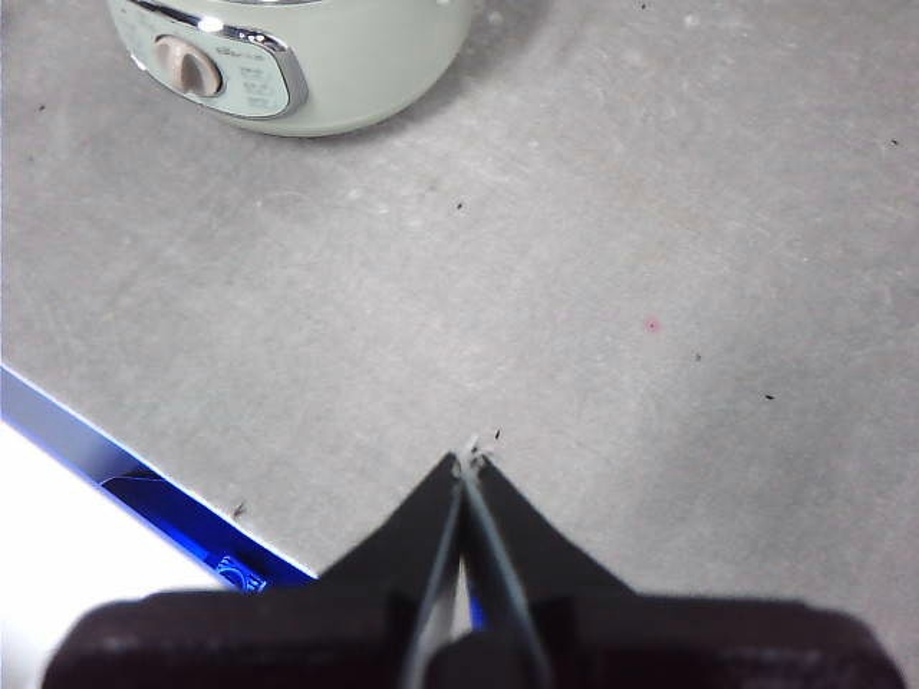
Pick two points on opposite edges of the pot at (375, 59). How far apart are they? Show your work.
Real size ~ 19.5 cm
Edges: (141, 68), (447, 68)
Size in the image = 447 - 141 = 306 px
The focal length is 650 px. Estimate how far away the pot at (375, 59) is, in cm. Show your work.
Depth = focal length * real size / size in the image = 650 * 19.5 / 306 = 41.4 cm
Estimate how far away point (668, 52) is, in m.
0.51
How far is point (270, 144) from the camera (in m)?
0.46
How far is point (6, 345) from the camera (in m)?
0.40
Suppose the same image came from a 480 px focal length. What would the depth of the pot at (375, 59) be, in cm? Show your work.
Depth = focal length * real size / size in the image = 480 * 19.5 / 306 = 30.6 cm
